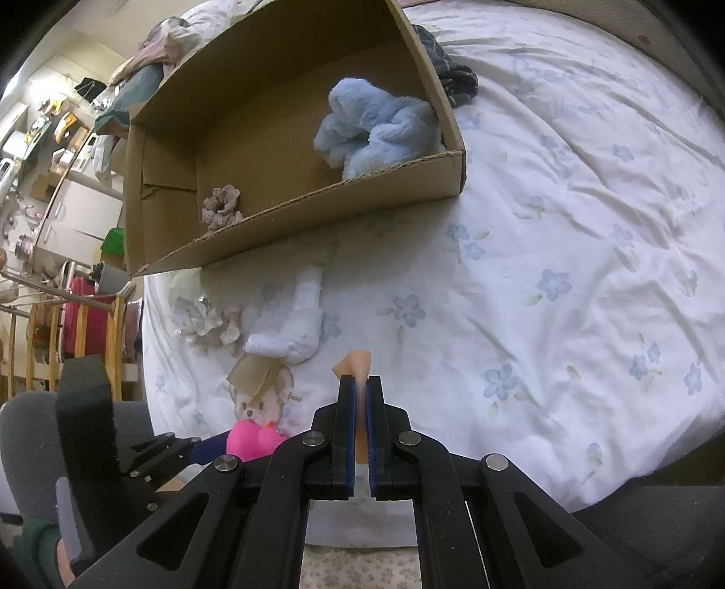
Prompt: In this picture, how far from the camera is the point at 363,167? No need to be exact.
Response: Maybe 6 inches.

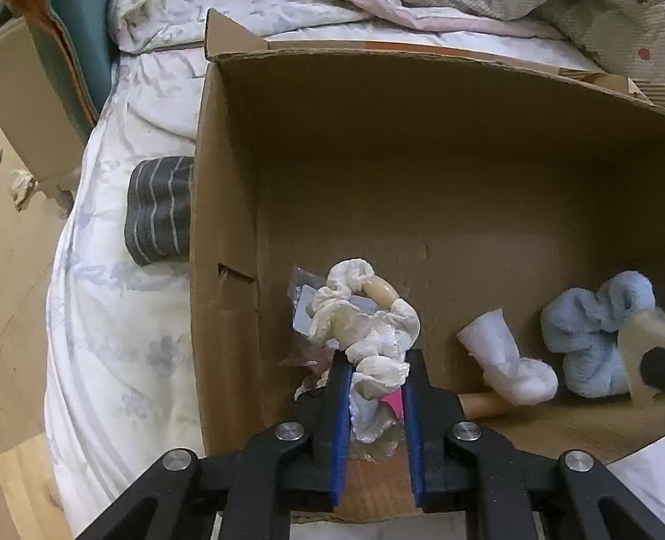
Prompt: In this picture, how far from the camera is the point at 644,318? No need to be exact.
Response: Maybe 5 inches.

